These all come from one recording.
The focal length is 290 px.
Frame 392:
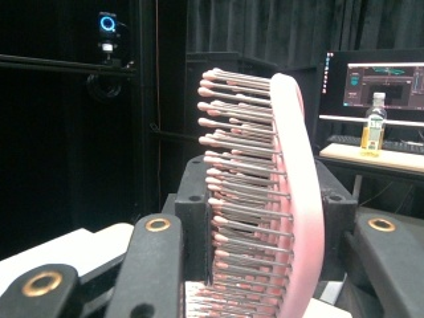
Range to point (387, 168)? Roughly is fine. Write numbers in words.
nine hundred twenty-two millimetres
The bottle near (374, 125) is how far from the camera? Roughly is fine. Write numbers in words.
one thousand sixty-five millimetres
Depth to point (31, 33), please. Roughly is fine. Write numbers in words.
one thousand seventy-eight millimetres
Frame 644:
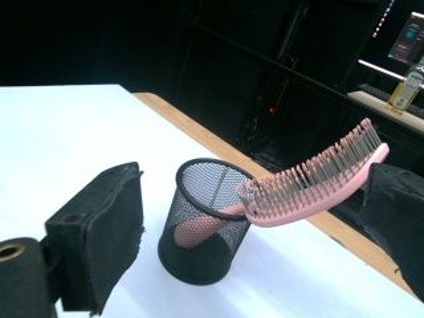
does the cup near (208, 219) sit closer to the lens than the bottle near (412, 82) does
yep
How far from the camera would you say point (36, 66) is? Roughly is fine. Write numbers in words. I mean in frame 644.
one thousand one hundred eighty-one millimetres
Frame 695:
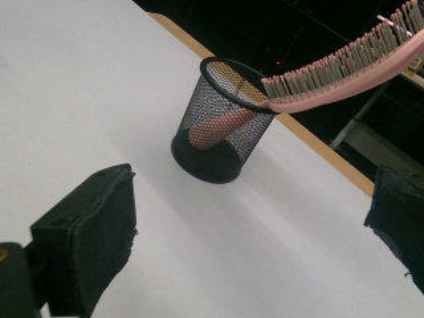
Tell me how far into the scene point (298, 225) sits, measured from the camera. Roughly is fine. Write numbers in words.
three hundred millimetres
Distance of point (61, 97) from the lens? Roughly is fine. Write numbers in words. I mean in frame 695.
three hundred four millimetres
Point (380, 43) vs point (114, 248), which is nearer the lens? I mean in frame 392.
point (114, 248)
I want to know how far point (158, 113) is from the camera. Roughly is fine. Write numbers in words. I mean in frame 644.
six hundred forty-two millimetres
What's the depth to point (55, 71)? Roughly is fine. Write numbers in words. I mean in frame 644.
one thousand two hundred forty-two millimetres
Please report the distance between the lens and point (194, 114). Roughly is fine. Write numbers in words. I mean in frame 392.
one thousand four hundred forty-six millimetres
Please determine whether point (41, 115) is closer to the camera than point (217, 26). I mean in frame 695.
yep
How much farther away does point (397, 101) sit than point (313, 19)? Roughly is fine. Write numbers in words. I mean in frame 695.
four hundred thirty-seven millimetres
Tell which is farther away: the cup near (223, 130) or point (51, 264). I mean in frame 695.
the cup near (223, 130)
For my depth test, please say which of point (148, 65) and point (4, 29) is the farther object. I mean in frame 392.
point (148, 65)
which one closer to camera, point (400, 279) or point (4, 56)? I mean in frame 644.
point (400, 279)
